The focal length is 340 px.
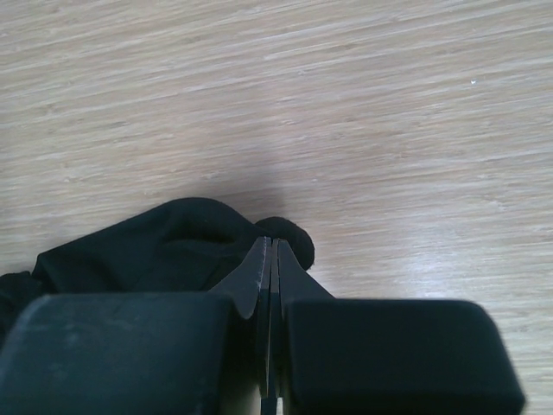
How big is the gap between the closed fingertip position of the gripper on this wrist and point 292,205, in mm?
168

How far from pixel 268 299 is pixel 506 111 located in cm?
30.2

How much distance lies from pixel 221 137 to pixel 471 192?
0.232 m

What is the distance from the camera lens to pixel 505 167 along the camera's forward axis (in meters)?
0.284

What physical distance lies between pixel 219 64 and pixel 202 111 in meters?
0.050

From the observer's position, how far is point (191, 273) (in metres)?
0.319

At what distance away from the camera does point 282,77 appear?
323 millimetres

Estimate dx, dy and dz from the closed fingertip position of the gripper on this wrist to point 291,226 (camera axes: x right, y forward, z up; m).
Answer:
(0.015, 0.161, 0.000)

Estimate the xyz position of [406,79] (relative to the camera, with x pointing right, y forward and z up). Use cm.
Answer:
(11.6, 30.3, 11.5)

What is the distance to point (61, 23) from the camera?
370 millimetres

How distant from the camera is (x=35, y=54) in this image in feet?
1.229

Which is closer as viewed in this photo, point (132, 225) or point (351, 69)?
point (351, 69)

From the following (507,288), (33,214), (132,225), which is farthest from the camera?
(33,214)

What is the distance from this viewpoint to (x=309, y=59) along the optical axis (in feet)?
1.048

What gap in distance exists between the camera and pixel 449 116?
0.295 m

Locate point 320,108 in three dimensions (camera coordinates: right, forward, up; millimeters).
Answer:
(40, 315, 92)

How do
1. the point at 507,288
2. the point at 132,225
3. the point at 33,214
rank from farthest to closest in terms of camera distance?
the point at 33,214 > the point at 132,225 > the point at 507,288

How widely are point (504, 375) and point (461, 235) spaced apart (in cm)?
29.2

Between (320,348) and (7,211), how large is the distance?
456mm

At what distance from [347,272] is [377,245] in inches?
1.41

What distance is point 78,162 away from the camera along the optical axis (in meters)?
0.358

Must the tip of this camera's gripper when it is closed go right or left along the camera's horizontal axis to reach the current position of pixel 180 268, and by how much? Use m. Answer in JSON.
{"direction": "left", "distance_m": 0.090}

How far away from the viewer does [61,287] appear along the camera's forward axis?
0.325 m

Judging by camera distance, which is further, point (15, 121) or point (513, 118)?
point (15, 121)

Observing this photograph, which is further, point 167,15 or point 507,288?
point 167,15

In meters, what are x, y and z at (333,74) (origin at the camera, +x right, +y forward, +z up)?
(0.052, 0.315, 0.123)

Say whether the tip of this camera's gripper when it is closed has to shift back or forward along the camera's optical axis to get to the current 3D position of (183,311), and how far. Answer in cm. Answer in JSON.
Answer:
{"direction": "back", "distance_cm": 11.5}
